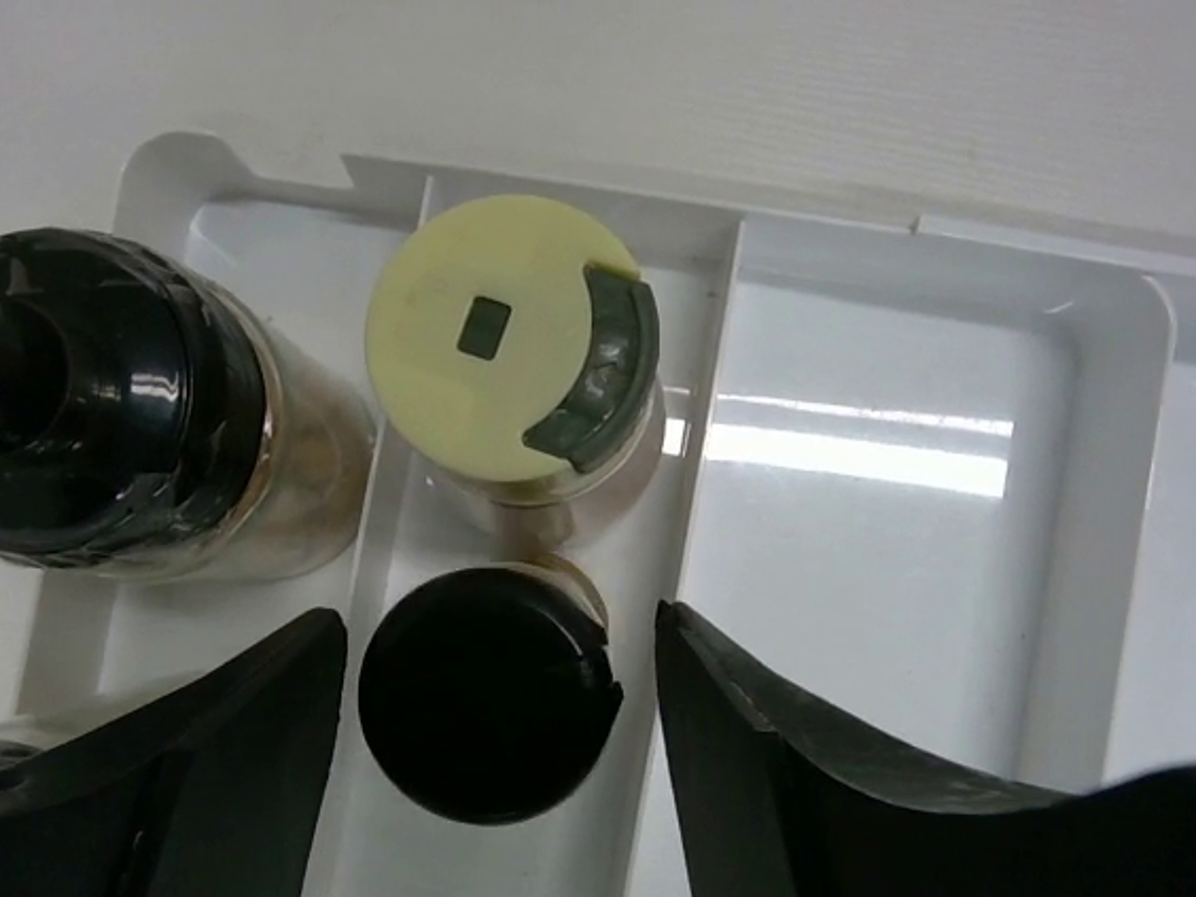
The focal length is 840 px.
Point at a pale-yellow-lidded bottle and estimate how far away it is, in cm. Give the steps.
Pixel: (503, 329)
Opposite edges: (417, 448), (644, 280)
Span in the image = √((644 - 417)² + (448 - 280)²) = 282 px
Physical span ≈ 4.3 cm
Distance = focal length · physical span / span in the image = 840 · 4.3 / 282 = 12.8 cm
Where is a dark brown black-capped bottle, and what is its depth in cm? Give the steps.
Pixel: (482, 722)
Opposite edges: (359, 723), (611, 671)
Span in the image = √((611 - 359)² + (723 - 671)²) = 257 px
Physical span ≈ 3.8 cm
Distance = focal length · physical span / span in the image = 840 · 3.8 / 257 = 12.4 cm
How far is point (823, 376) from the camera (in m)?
0.231
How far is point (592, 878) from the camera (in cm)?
22.8
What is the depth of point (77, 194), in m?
0.252
